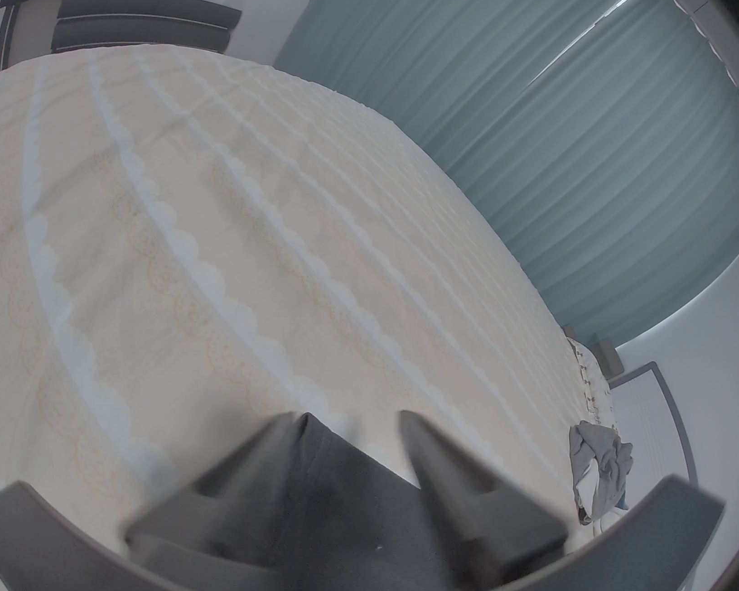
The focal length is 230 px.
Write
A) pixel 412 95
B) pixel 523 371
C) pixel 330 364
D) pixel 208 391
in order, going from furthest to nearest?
pixel 412 95
pixel 523 371
pixel 330 364
pixel 208 391

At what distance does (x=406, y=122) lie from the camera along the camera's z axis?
1.249 meters

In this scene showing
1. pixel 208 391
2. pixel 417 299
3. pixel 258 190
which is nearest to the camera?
pixel 208 391

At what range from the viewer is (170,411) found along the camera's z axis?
0.235ft

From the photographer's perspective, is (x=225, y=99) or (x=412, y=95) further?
(x=412, y=95)

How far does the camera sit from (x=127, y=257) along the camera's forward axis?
84 millimetres

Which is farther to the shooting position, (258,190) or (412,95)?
(412,95)

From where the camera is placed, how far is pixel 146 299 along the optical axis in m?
0.084

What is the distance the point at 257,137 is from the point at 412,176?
39.9cm

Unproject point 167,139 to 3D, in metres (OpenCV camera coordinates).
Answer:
(-0.164, -0.133, 0.131)

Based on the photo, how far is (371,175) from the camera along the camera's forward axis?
34.9cm

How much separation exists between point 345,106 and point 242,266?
722 millimetres

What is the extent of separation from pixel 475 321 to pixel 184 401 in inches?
12.70

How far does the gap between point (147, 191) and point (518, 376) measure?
0.478 meters

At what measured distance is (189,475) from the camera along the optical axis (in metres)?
0.064

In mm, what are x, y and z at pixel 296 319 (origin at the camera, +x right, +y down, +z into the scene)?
(-44, 15, 137)

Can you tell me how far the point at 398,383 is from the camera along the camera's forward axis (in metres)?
0.164

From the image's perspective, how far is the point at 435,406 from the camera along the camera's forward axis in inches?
6.94

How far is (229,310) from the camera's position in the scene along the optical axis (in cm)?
11.2

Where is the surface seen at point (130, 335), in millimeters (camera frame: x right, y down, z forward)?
(-106, 18, 73)

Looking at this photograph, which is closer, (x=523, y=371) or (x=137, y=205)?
(x=137, y=205)

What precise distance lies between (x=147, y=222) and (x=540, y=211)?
1595 mm

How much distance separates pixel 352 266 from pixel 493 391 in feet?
0.714
